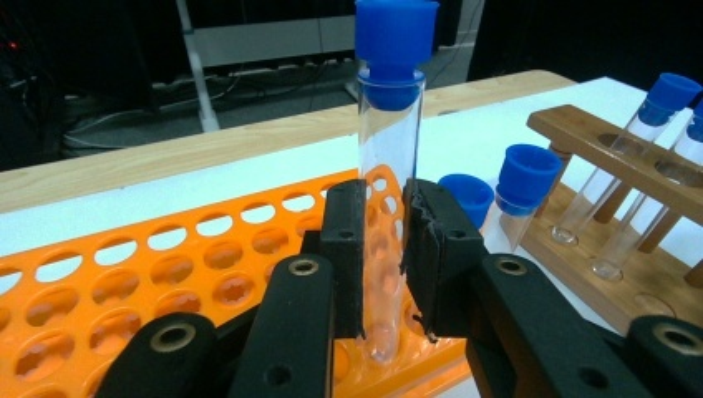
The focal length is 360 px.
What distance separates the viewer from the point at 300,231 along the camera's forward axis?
0.184 metres

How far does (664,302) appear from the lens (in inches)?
7.71

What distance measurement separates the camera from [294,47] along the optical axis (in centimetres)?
162.9

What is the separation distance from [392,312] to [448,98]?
0.428 meters

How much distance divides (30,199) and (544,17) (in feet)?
4.453

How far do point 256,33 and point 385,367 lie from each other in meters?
1.639

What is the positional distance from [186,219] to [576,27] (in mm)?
1266

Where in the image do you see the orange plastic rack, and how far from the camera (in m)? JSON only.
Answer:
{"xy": [151, 274], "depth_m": 0.158}

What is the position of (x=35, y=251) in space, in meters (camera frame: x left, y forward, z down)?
(0.146, 0.165, 0.024)

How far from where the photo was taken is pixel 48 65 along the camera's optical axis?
1.506m

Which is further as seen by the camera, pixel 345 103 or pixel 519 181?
pixel 345 103

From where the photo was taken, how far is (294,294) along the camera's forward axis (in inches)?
2.46

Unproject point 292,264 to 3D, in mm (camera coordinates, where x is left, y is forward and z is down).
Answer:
(12, 71, 13)

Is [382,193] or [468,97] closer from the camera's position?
[382,193]

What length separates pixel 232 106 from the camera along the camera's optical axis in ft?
5.742

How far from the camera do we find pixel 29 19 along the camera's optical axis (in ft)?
4.663

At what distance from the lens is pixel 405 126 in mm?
67

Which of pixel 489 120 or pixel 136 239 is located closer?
pixel 136 239
